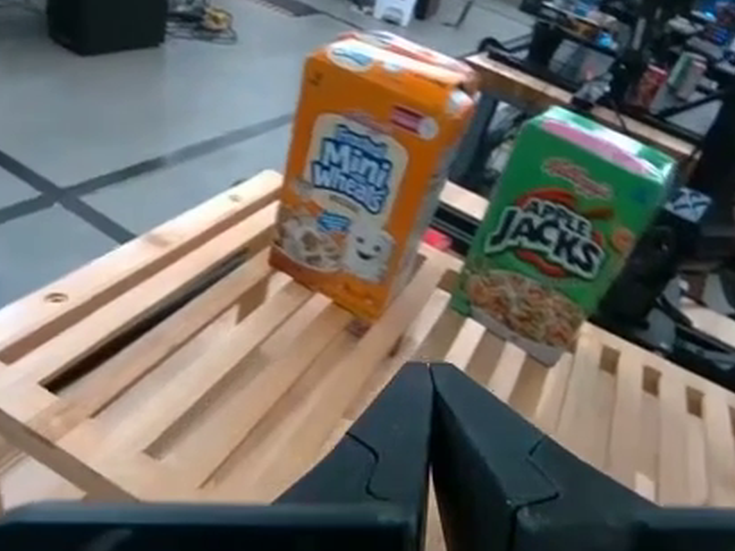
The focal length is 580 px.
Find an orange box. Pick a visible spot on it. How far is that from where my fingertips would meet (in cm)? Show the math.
Where the fingertips would meet: at (435, 391), depth ≈ 11.0 cm
Orange box: at (383, 115), depth ≈ 26.3 cm
Ahead = object depth - fingertip depth = 26.3 - 11.0 = 15.3 cm
Right of the fingertips ≈ -0.9 cm
Down from the fingertips ≈ -9.8 cm
Distance = sqrt(ahead^2 + right^2 + down^2) = sqrt(15.3^2 + (-0.9)^2 + (-9.8)^2) = 18.2 cm
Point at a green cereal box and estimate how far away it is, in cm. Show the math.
Position in the image: (585, 179)
Opposite edges: (491, 201), (620, 266)
Size in pixels = sqrt((620 - 491)^2 + (266 - 201)^2) = 144 px
Physical size ≈ 7.3 cm
Depth = focal length * physical size / size in pixels = 580 * 7.3 / 144 = 29.4 cm
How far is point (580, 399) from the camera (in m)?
0.313
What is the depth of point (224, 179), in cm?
240.1
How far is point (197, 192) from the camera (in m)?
2.274
